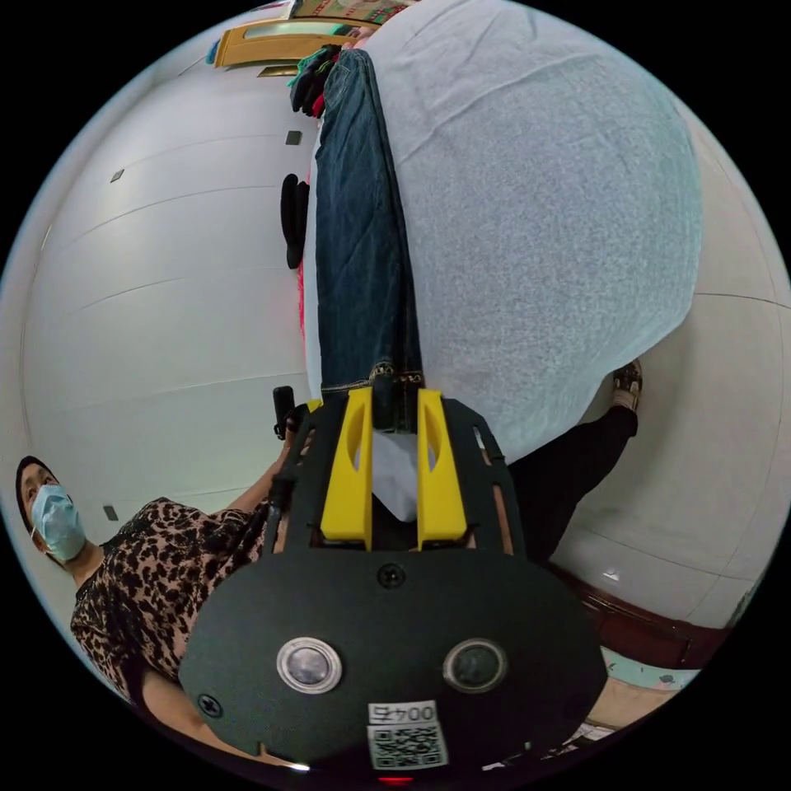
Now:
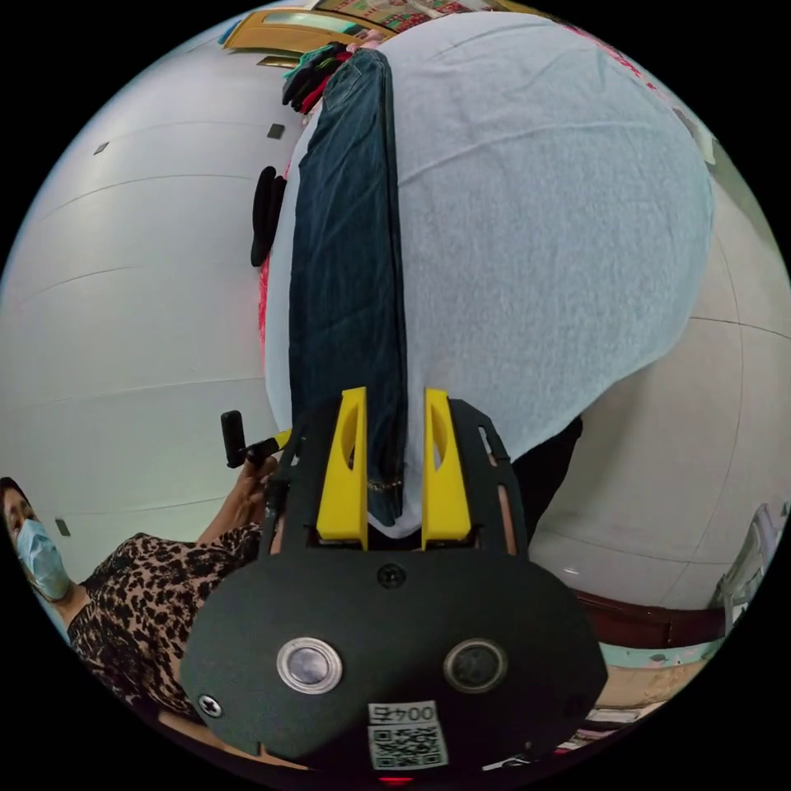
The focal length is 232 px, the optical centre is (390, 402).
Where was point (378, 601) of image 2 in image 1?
on the gripper
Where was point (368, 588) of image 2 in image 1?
on the gripper
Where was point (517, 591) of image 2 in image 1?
on the gripper
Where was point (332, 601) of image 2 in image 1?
on the gripper
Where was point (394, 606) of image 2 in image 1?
on the gripper
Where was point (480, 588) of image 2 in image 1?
on the gripper
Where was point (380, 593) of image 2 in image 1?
on the gripper
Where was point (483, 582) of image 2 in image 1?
on the gripper
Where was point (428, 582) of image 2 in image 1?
on the gripper
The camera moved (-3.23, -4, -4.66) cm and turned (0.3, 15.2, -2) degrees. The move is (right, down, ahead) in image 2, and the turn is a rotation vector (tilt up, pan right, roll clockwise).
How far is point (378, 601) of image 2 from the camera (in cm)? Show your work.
In image 1: it moves with the camera, so can't triangulate
Estimated depth: about 4.0 cm
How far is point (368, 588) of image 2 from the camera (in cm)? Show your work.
In image 1: it moves with the camera, so can't triangulate
Estimated depth: about 4.2 cm
